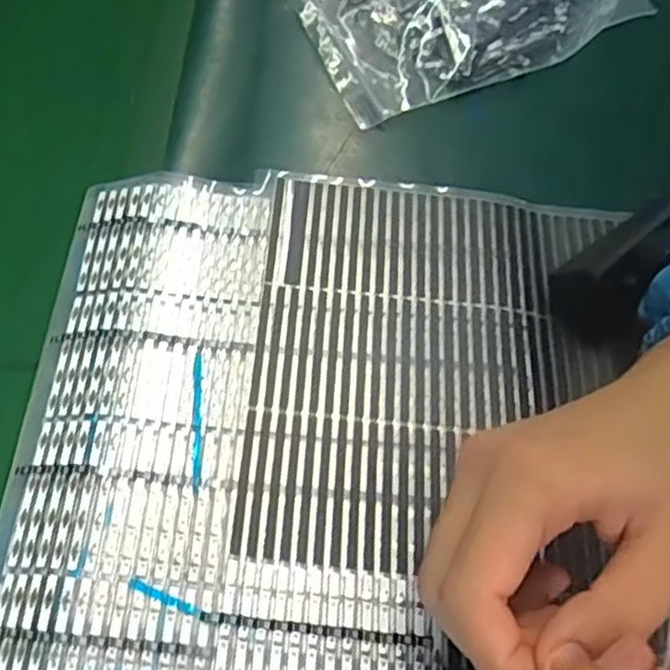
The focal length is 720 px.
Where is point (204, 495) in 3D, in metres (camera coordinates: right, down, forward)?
(-0.054, 0.065, 0.291)

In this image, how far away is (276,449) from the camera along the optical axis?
303 mm

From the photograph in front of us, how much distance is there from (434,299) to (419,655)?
15.5cm

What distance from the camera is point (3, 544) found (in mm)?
278

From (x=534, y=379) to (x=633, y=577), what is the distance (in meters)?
0.123

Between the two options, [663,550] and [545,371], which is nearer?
[663,550]

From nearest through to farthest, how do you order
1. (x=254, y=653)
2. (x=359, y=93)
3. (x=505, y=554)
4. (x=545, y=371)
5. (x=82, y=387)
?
(x=505, y=554) < (x=254, y=653) < (x=82, y=387) < (x=545, y=371) < (x=359, y=93)

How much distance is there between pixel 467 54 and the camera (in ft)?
1.349

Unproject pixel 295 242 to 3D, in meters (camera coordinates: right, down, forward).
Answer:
(-0.020, -0.045, 0.351)

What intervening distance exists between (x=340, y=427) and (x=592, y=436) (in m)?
0.107

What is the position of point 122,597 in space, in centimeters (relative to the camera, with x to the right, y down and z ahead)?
(-8.1, 9.9, 26.7)

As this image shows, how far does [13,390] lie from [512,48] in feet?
1.068

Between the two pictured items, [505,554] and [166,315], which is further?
[166,315]

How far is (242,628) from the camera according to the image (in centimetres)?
26.7

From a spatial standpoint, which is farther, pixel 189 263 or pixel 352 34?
pixel 352 34

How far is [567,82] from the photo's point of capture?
41.1 cm

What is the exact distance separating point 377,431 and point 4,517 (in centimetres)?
15.8

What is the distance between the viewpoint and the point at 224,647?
0.265 metres

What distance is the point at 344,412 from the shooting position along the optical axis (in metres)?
0.312

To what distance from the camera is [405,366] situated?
327 millimetres

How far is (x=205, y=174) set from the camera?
1.206 feet

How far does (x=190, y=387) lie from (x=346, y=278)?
90 millimetres

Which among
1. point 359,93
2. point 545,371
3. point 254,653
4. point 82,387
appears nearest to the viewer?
point 254,653
